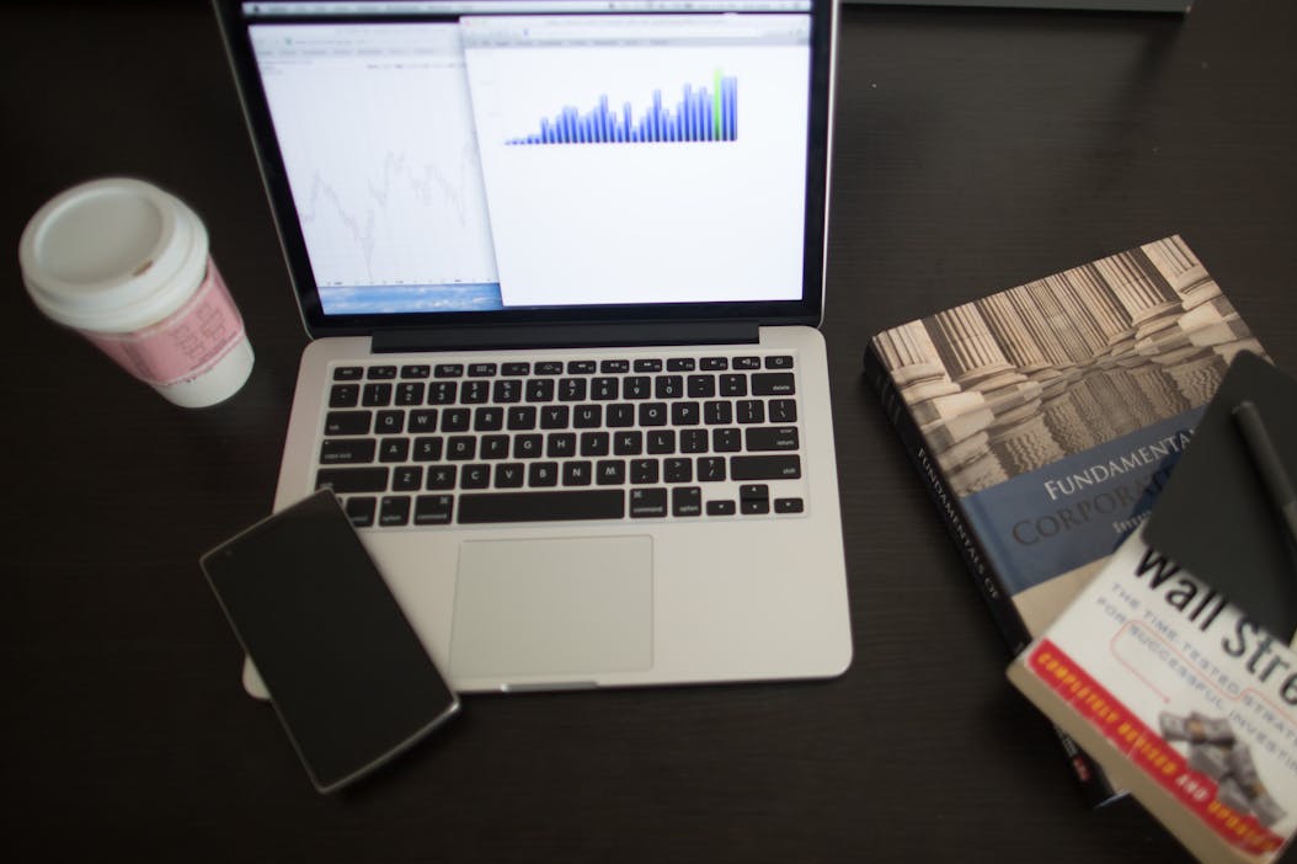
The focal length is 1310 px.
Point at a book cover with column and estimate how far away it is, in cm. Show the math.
Location: (1058, 421)
Edges: (978, 581), (1158, 241)
Span in pixels = √((1158 - 978)² + (581 - 241)²) = 385 px
Actual span ≈ 21.7 cm
Depth = focal length · actual span / span in pixels = 1310 · 21.7 / 385 = 73.8 cm
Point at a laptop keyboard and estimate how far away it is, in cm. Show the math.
Location: (562, 440)
Edges: (321, 444), (794, 435)
Span in pixels = √((794 - 321)² + (444 - 435)²) = 473 px
Actual span ≈ 26.5 cm
Depth = focal length · actual span / span in pixels = 1310 · 26.5 / 473 = 73.4 cm
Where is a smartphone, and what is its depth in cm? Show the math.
Location: (327, 641)
Edges: (265, 518), (388, 758)
Span in pixels = √((388 - 265)² + (758 - 518)²) = 270 px
Actual span ≈ 13.7 cm
Depth = focal length · actual span / span in pixels = 1310 · 13.7 / 270 = 66.5 cm
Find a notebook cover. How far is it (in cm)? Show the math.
Location: (1238, 501)
Edges: (1229, 598), (1295, 382)
Span in pixels = √((1295 - 1229)² + (598 - 382)²) = 226 px
Actual span ≈ 11.6 cm
Depth = focal length · actual span / span in pixels = 1310 · 11.6 / 226 = 67.2 cm
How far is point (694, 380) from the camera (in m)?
0.75
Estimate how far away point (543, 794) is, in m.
0.66
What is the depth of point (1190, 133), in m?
0.90
